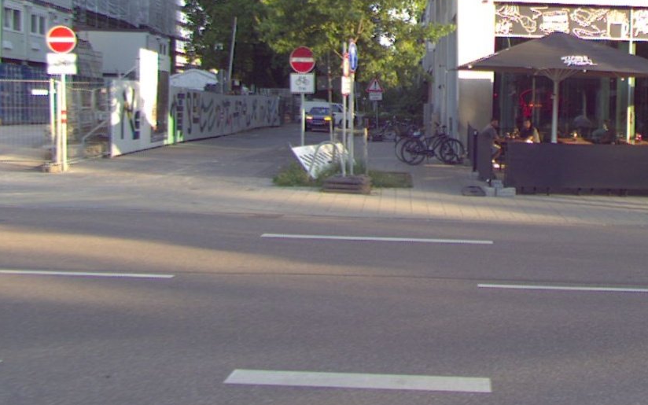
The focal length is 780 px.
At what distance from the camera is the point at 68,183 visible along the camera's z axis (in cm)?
1687

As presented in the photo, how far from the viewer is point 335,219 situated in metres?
12.4

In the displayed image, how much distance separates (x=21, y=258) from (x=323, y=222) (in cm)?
449

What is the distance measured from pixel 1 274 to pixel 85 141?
15028 millimetres

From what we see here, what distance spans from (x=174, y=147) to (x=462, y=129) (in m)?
9.59

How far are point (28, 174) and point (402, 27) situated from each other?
8.90 m

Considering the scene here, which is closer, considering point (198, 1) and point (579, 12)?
point (579, 12)

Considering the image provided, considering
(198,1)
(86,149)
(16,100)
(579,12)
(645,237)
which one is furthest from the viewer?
(198,1)

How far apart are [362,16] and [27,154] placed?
9123mm

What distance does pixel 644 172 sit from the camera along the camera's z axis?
50.9ft

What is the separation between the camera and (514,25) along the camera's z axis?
21134mm

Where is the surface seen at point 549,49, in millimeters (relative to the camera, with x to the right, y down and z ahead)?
(4966, -3216, 16540)

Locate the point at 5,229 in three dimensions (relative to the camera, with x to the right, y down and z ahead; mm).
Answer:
(-4081, 298, 11024)

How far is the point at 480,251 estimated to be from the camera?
9.26m

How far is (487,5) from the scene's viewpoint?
68.6ft

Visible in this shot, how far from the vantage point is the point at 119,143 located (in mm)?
22805

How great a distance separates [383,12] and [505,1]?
4232 millimetres

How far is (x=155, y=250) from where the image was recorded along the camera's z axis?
9.31m

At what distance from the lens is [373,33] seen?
18667 millimetres

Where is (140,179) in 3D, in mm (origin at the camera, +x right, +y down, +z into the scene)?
(-3849, -507, 17574)

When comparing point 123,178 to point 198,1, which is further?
point 198,1

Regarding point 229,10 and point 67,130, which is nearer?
point 67,130

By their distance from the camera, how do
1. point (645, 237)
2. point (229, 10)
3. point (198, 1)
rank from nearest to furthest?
point (645, 237) < point (229, 10) < point (198, 1)
